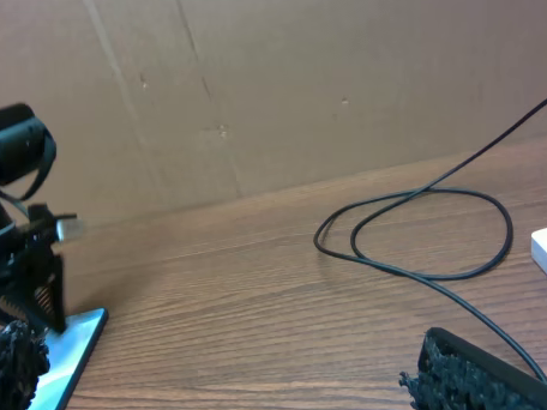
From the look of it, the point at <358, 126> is 59.3 cm from the camera.
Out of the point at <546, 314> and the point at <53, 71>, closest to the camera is the point at <546, 314>.
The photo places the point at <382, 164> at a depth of 61.4 cm.
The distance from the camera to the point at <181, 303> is 43.7 cm.
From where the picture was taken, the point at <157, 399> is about 32.5 cm away.
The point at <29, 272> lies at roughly 33.6 cm from the camera.
